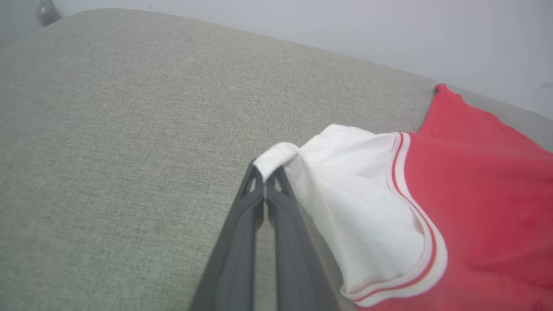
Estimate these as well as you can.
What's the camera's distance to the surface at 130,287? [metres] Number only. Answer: 0.123
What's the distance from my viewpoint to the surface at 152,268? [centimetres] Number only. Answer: 13.1
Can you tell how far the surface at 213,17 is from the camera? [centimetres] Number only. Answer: 52.9
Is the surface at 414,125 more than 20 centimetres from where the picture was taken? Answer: Yes
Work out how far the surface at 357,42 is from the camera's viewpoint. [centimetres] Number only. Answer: 54.1
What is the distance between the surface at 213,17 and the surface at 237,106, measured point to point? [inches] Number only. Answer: 17.0
